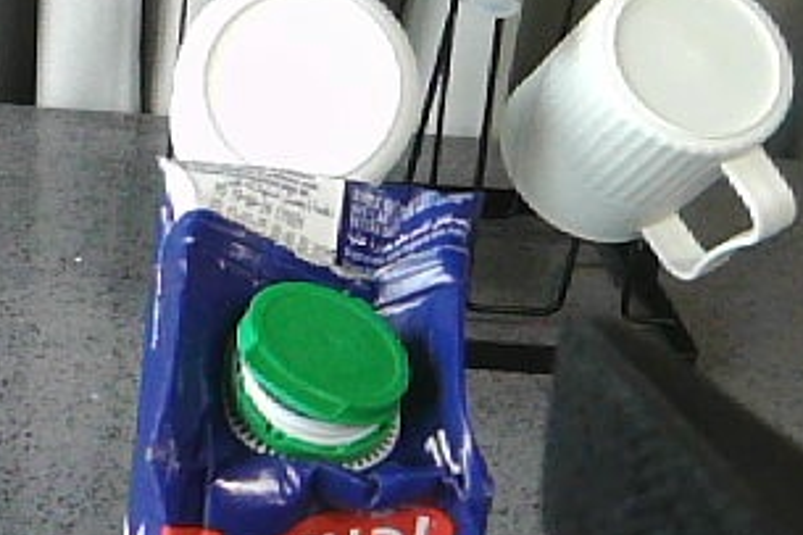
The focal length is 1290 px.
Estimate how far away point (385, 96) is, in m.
0.440
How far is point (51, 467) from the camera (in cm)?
46.0
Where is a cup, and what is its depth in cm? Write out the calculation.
Pixel: (656, 98)
Edges: (574, 233), (777, 30)
Apparent size = √((777 − 574)² + (233 − 30)²) = 287 px
Physical size ≈ 10.9 cm
Distance = focal length × physical size ÷ apparent size = 1290 × 10.9 ÷ 287 = 49.0 cm
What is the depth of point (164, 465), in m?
0.203
